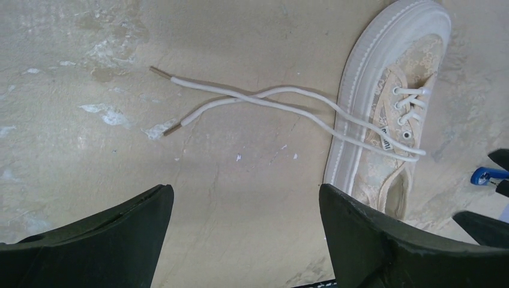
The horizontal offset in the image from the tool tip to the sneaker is 14.0 centimetres to the right.
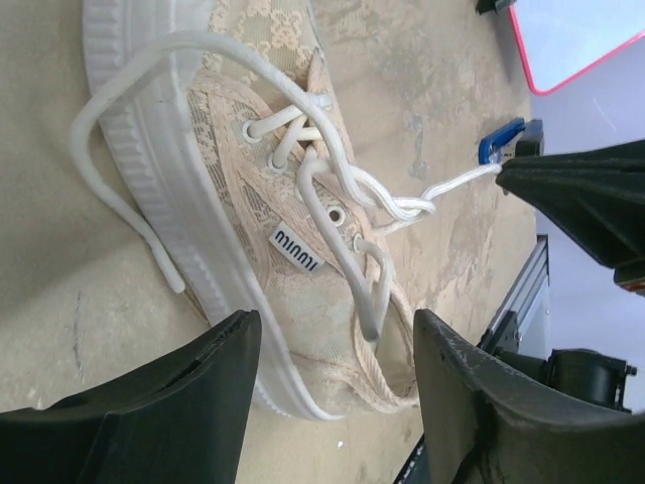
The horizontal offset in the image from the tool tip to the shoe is 4.4 centimetres to the left.
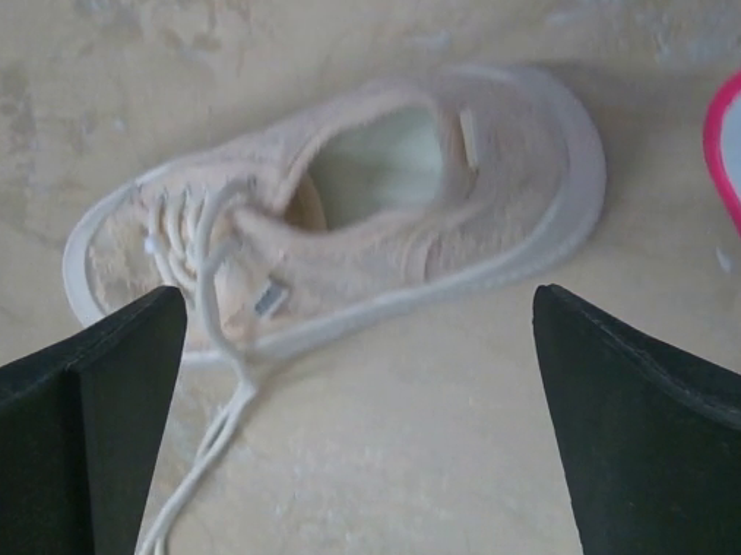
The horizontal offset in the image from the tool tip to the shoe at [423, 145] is 2.0 centimetres to the right.
